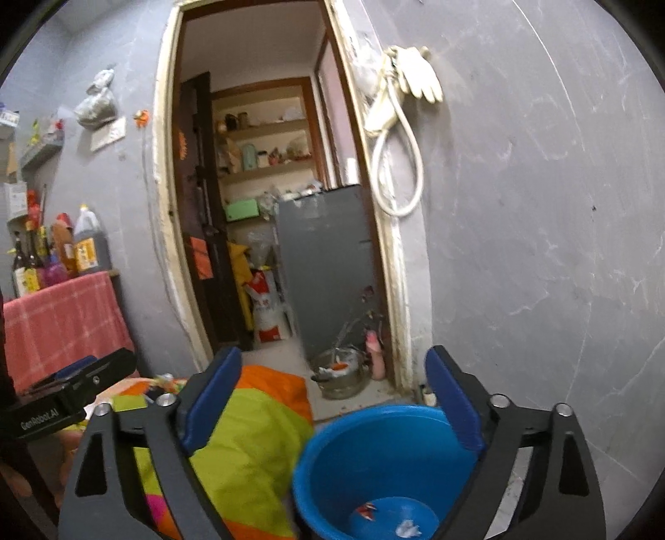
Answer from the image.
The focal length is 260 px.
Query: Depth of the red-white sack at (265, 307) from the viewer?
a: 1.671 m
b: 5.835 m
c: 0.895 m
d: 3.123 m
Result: a
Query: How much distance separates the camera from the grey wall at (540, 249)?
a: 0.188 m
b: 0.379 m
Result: b
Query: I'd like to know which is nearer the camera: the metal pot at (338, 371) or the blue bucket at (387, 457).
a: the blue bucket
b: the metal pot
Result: a
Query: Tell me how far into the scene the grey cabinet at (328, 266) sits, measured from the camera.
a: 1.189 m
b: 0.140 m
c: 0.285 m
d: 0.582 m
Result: a
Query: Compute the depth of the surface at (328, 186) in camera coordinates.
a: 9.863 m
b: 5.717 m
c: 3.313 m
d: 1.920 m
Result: d
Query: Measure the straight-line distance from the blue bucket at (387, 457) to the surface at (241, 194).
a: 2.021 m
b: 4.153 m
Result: a
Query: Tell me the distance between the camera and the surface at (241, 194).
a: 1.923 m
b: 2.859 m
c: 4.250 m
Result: a
